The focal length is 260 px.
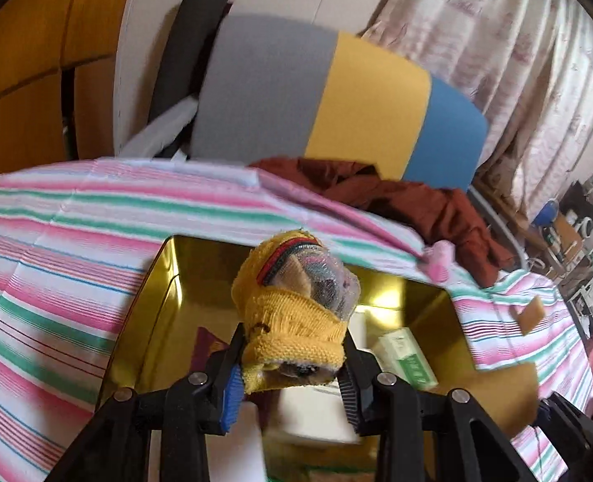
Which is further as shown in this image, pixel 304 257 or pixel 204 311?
pixel 204 311

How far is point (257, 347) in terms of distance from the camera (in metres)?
0.076

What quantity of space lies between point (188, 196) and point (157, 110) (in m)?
0.717

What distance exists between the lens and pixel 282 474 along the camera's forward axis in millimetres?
118

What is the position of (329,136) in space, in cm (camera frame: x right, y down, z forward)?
(10.7, -34.4, 78.8)

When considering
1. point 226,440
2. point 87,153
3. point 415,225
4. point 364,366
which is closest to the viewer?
point 364,366

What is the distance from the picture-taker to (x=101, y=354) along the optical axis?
142mm

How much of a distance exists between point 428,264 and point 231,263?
0.847ft

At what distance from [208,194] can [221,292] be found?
14.5 cm

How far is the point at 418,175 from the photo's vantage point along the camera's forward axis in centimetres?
89.2

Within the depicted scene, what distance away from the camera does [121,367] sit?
0.113 meters

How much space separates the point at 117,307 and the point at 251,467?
0.546 feet

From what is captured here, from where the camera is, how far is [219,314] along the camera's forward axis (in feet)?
0.664

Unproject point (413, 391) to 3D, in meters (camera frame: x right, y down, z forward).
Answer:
(0.038, 0.047, 0.065)

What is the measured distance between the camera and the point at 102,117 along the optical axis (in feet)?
2.546

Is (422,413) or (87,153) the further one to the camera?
(87,153)

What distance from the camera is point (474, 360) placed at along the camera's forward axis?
168mm

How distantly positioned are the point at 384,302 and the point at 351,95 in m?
0.725

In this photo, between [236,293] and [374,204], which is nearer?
[236,293]

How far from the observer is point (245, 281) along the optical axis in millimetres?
97

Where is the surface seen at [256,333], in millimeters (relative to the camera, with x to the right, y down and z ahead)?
(-13, 31, 81)

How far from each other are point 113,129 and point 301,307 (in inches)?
53.07

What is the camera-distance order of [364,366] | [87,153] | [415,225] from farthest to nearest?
[87,153]
[415,225]
[364,366]
